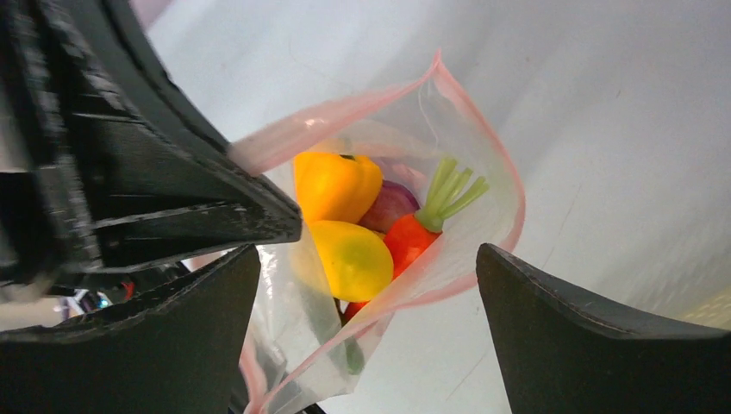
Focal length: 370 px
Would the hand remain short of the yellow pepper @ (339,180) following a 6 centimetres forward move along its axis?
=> Yes.
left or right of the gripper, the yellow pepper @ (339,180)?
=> Left.
